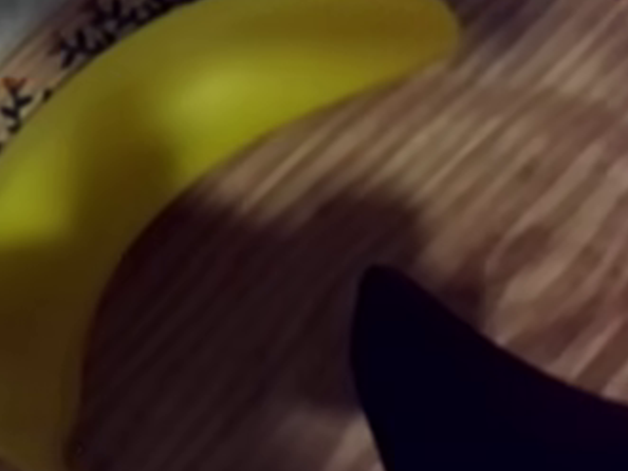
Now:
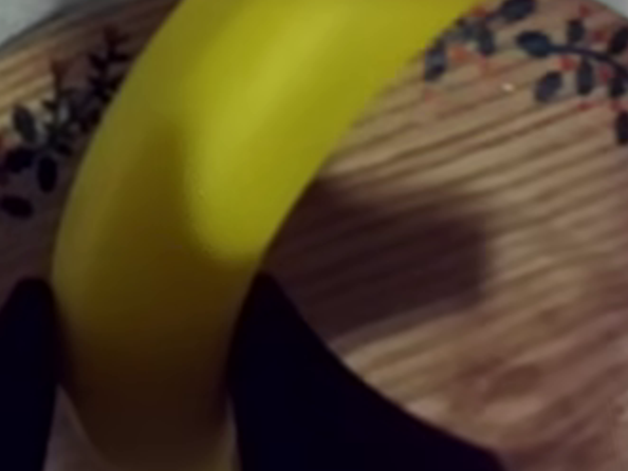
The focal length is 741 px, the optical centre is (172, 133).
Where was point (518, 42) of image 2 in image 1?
out of view
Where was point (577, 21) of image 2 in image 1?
out of view
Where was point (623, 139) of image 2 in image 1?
out of view
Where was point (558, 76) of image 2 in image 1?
out of view
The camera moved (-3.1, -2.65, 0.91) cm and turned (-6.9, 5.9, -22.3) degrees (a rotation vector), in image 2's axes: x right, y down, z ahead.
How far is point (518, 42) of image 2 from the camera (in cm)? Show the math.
In image 1: out of view, so can't triangulate
Estimated depth ≈ 14.5 cm
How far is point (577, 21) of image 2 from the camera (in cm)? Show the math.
In image 1: out of view, so can't triangulate
Estimated depth ≈ 14.2 cm
